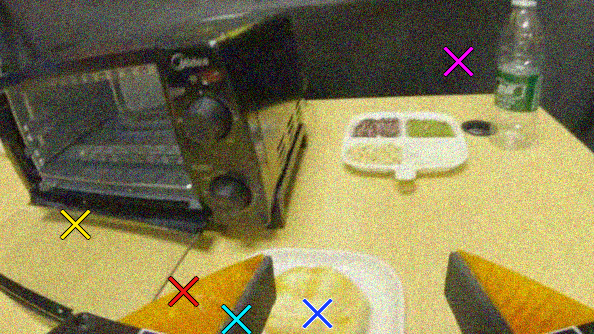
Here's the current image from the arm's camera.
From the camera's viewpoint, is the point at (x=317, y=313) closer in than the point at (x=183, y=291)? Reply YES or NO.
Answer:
NO
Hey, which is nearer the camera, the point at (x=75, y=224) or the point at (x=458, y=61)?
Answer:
the point at (x=75, y=224)
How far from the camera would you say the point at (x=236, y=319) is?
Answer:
105 millimeters
